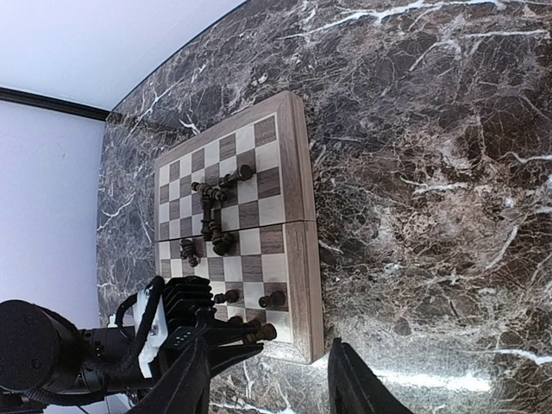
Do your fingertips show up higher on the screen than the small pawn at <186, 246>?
No.

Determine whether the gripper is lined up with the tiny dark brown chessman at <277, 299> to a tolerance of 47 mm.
No.

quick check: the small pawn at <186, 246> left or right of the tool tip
Left.

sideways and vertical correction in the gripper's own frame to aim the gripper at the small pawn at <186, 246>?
108 mm left, 121 mm down.

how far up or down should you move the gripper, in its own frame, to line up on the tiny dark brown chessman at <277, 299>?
112 mm down.

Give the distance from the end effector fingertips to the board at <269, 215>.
215 mm.

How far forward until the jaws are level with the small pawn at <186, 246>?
256 mm.

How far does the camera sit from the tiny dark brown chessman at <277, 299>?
276 mm.

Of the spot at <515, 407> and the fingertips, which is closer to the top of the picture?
The fingertips.

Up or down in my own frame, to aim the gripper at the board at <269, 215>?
Down.

